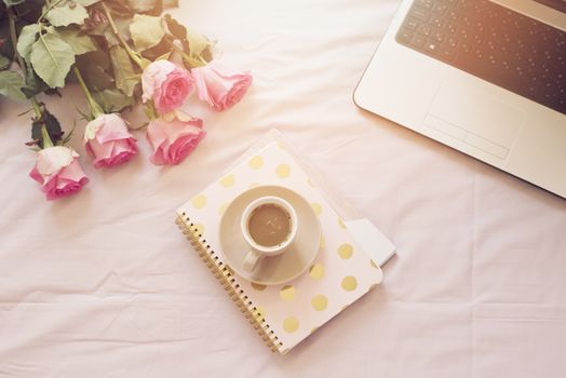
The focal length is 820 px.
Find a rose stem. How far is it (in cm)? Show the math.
Pixel: (19, 58)
Edges: (8, 9), (50, 140)
Size in the image = sqrt((50 - 8)^2 + (140 - 9)^2) = 138 px
Actual size ≈ 16.4 cm
Distance from the camera = focal length * actual size / size in the image = 820 * 16.4 / 138 = 97.4 cm
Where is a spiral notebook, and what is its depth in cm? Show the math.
Pixel: (327, 269)
Edges: (221, 176), (342, 308)
Size in the image = sqrt((342 - 221)^2 + (308 - 176)^2) = 179 px
Actual size ≈ 20.8 cm
Distance from the camera = focal length * actual size / size in the image = 820 * 20.8 / 179 = 95.3 cm
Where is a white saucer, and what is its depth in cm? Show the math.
Pixel: (278, 262)
Edges: (220, 229), (319, 247)
Size in the image = sqrt((319 - 220)^2 + (247 - 229)^2) = 101 px
Actual size ≈ 11.5 cm
Distance from the camera = focal length * actual size / size in the image = 820 * 11.5 / 101 = 93.4 cm
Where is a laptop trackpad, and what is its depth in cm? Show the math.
Pixel: (475, 116)
Edges: (434, 96), (515, 135)
Size in the image = sqrt((515 - 434)^2 + (135 - 96)^2) = 90 px
Actual size ≈ 10.9 cm
Distance from the camera = focal length * actual size / size in the image = 820 * 10.9 / 90 = 99.3 cm
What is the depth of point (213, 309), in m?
0.951
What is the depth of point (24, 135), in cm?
100.2
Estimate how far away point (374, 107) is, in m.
1.004
